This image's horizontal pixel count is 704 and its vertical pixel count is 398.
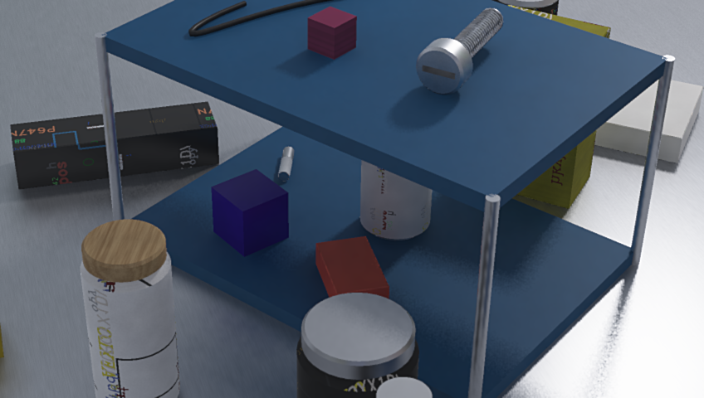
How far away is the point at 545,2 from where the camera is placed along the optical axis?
1.269m

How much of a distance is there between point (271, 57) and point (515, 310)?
0.908ft

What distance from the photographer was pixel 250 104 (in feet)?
3.134

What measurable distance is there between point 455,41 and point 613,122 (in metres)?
0.362

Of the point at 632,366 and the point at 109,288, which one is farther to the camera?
the point at 632,366

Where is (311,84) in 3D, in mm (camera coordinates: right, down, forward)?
(-30, -85, 969)

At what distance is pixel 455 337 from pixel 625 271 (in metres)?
0.185

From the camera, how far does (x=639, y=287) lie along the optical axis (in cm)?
109.3

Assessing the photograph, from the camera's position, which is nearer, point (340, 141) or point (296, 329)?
point (340, 141)

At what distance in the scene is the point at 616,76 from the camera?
98.7cm

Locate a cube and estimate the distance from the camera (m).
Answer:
(250, 212), 1.077 m

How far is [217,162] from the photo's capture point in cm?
123.8

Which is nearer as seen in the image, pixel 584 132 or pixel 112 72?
pixel 584 132

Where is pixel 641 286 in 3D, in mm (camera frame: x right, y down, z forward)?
(240, 73, 1094)

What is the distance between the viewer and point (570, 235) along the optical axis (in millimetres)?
1131

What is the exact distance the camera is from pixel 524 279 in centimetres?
107.8

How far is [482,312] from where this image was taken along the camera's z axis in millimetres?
894

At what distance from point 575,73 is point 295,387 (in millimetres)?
316
